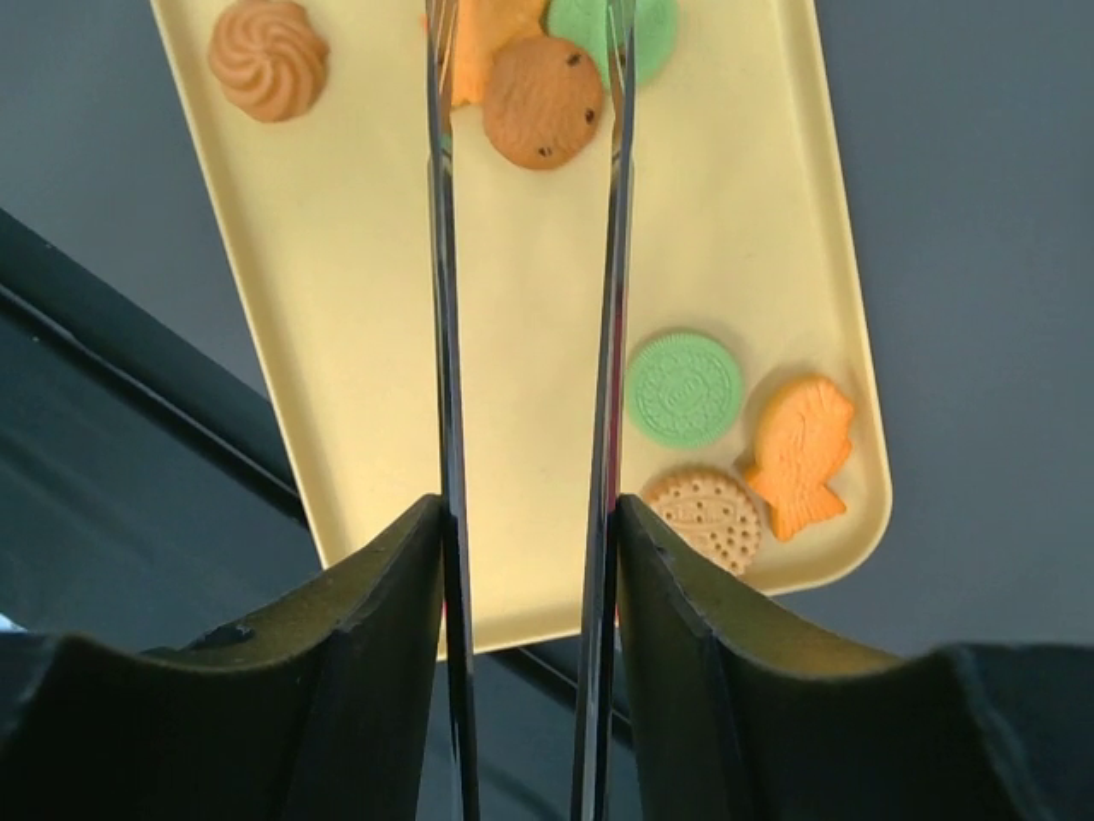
Query: Set the gripper width for the green round cookie at (686, 383): how wide is it?
A) 4.3 cm B) 2.1 cm
Result: A
Query: What distance separates the yellow tray from the camera?
A) 48.5 cm B) 24.7 cm
Result: B
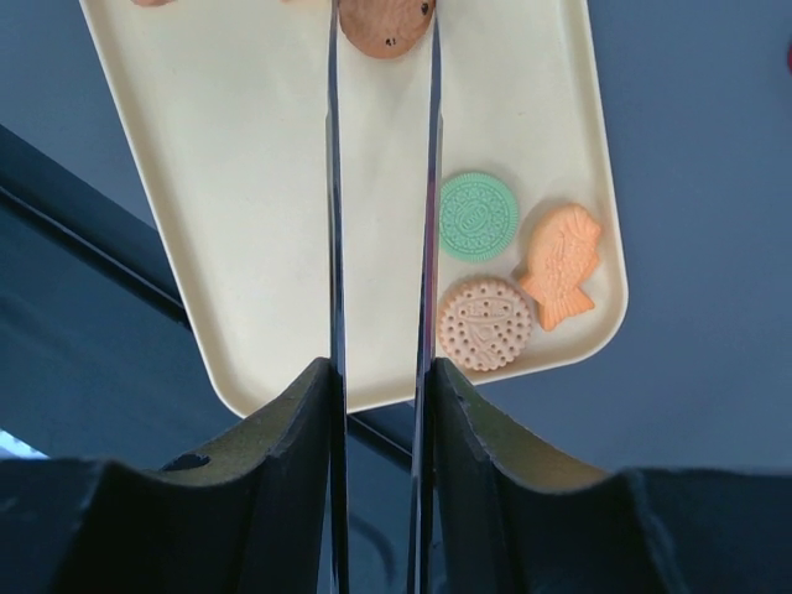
Query: What distance separates the green round cookie from the camera?
A) 35.8 cm B) 23.9 cm
Result: B
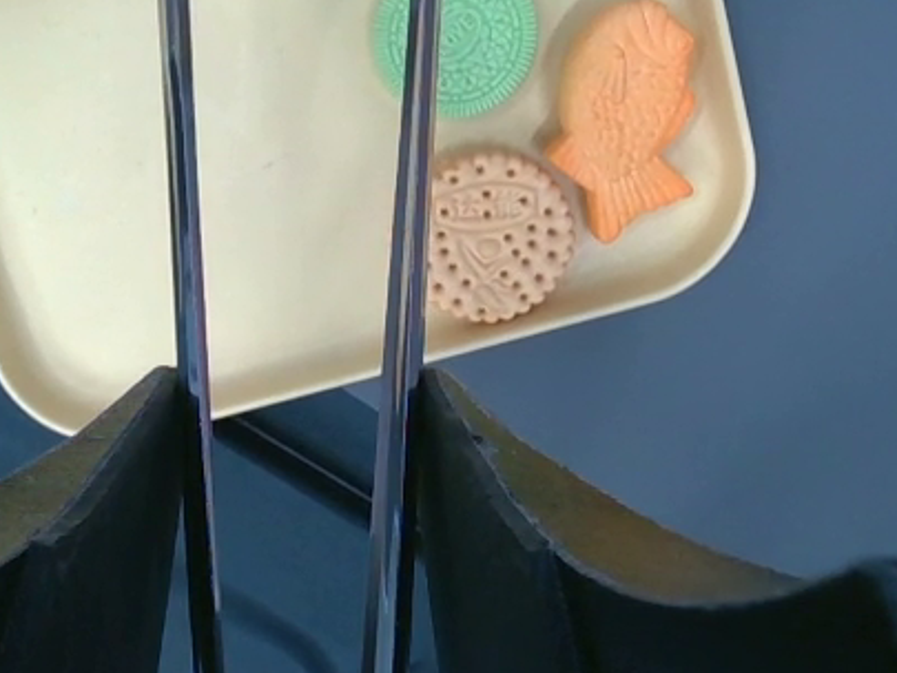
Query: What distance separates the tray from the camera?
A) 12.7 cm B) 24.6 cm
Result: B
